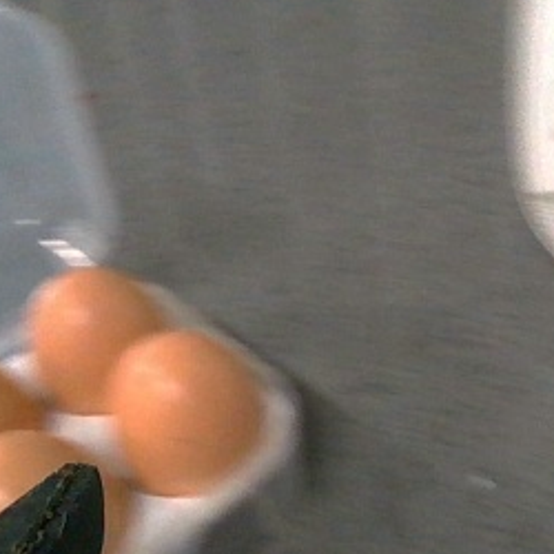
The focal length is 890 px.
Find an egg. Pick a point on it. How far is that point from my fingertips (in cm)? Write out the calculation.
Where the fingertips would meet: pixel (445, 494), depth ≈ 10.0 cm
Egg: pixel (185, 395), depth ≈ 22.7 cm
Ahead = object depth - fingertip depth = 22.7 - 10.0 = 12.7 cm
Right of the fingertips ≈ -5.7 cm
Down from the fingertips ≈ 0.3 cm
Straight-line distance = √(ahead² + right² + down²) = √(12.7² + (-5.7)² + 0.3²) = 13.9 cm
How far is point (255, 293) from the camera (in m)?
0.340
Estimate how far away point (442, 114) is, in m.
0.432
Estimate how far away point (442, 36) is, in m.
0.500
